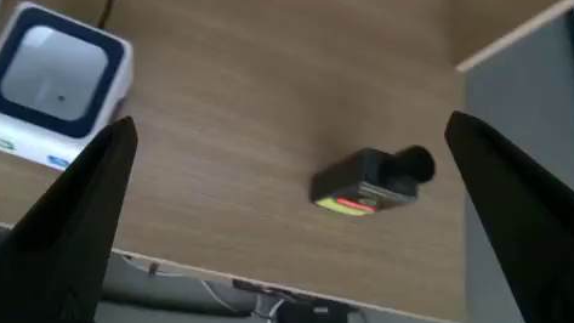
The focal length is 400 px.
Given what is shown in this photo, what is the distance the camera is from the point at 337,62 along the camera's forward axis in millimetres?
486

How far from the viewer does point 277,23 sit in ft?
1.53

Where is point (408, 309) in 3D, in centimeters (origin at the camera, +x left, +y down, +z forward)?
(-12.7, 15.5, 42.8)

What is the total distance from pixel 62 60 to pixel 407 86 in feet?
1.32

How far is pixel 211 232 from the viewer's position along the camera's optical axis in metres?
0.37

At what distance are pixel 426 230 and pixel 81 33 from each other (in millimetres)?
402

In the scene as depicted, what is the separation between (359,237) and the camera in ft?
1.40

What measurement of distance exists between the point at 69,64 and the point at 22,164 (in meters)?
0.11

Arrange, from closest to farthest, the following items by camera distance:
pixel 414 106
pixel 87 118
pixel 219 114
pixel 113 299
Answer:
pixel 87 118 → pixel 219 114 → pixel 414 106 → pixel 113 299

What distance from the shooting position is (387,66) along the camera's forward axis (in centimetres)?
51.7

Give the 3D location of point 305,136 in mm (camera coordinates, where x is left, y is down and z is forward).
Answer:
(-19, -28, 434)

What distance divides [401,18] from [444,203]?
26.2 centimetres

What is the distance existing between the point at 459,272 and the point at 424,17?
13.91 inches

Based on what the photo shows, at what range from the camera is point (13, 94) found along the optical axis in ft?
0.86

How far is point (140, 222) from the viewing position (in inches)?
13.52

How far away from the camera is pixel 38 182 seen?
0.32 metres

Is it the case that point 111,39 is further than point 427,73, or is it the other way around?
point 427,73

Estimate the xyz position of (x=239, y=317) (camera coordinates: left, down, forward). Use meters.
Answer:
(0.132, 0.429, 1.092)

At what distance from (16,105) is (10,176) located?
0.285ft

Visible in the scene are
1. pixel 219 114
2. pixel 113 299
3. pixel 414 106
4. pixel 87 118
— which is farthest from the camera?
pixel 113 299

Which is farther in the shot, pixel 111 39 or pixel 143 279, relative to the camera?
pixel 143 279

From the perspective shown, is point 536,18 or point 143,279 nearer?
point 536,18

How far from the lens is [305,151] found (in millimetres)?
428
